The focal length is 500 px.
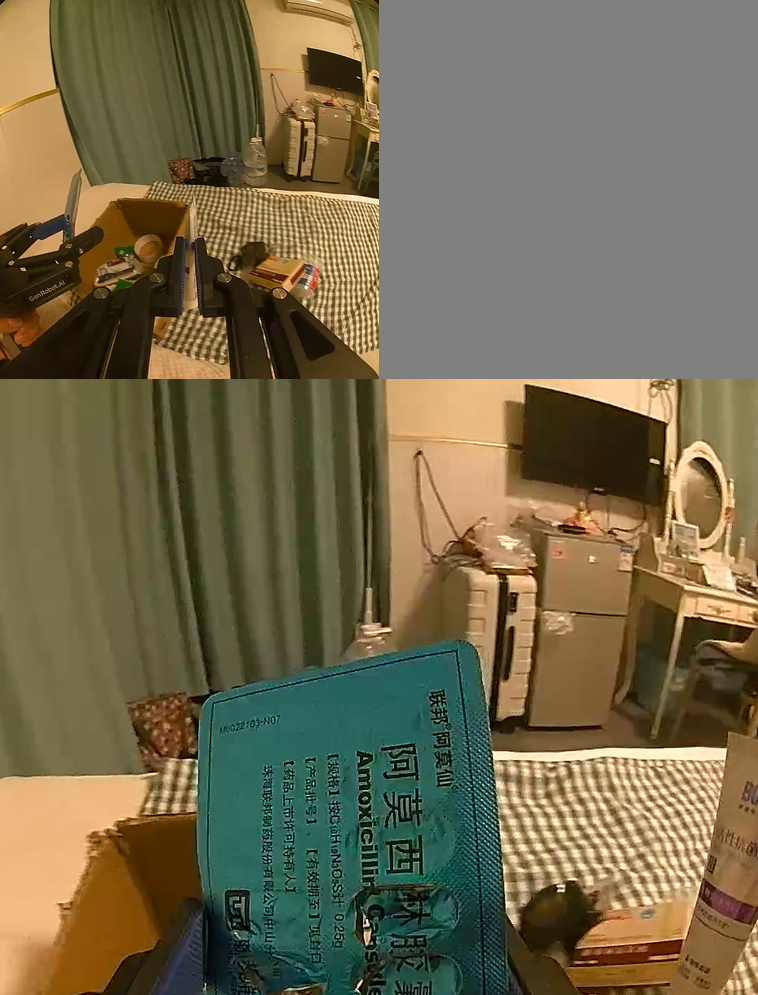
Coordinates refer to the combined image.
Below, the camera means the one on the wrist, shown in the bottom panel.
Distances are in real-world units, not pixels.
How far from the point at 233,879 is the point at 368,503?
2083mm

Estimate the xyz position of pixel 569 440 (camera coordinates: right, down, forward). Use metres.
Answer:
(0.812, -1.078, 1.854)

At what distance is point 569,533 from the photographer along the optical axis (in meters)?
1.753

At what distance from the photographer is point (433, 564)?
209.2cm

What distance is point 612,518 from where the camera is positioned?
203.8 centimetres

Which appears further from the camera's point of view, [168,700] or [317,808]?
[168,700]

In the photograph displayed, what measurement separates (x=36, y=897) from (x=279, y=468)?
1890mm

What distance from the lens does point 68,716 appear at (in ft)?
3.494

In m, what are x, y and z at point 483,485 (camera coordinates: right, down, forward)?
(0.446, -0.865, 1.975)

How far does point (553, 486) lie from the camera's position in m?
1.978

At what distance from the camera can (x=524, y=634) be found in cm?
181.3

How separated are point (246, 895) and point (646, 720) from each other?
236.6 cm

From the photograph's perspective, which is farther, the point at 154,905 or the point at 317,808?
the point at 154,905

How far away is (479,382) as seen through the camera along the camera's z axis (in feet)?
5.925

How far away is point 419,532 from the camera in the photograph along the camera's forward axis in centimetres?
204.3

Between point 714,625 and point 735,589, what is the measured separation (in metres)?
0.240

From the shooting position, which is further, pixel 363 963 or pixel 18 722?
pixel 18 722
